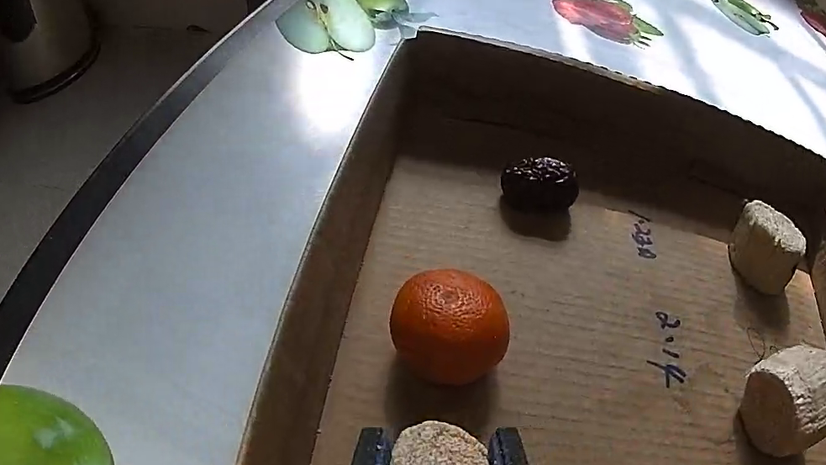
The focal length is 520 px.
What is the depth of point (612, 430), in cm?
14.5
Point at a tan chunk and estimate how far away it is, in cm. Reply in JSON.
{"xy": [794, 399], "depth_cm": 12.8}
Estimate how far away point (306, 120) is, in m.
0.185
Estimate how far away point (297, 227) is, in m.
0.166
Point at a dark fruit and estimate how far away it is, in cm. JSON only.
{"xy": [542, 182], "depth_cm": 17.3}
